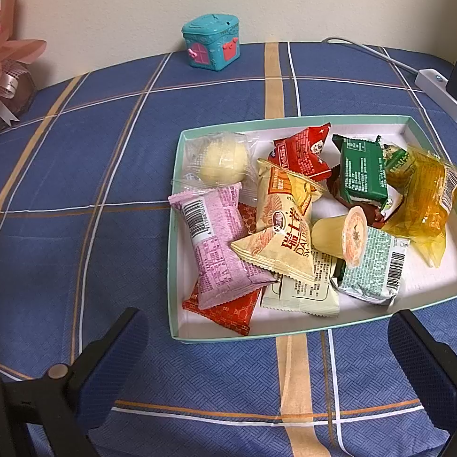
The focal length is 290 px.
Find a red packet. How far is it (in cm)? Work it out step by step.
Pixel: (298, 151)
Edge pixels: (270, 153), (320, 152)
Size in the image = sqrt((320 - 270)^2 + (153 - 152)^2) = 50 px
Actual size: about 5.0 cm
Depth = focal length * actual size / size in the image = 290 * 5.0 / 50 = 29.0 cm
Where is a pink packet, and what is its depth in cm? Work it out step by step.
Pixel: (212, 217)
Edge pixels: (204, 190), (238, 297)
Size in the image = sqrt((238 - 204)^2 + (297 - 190)^2) = 112 px
Actual size: about 9.3 cm
Depth = focal length * actual size / size in the image = 290 * 9.3 / 112 = 24.1 cm
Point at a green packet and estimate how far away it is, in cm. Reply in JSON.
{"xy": [376, 281], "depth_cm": 22.1}
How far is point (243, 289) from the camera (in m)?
0.22
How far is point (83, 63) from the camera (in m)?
0.48
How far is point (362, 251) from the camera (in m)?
0.22
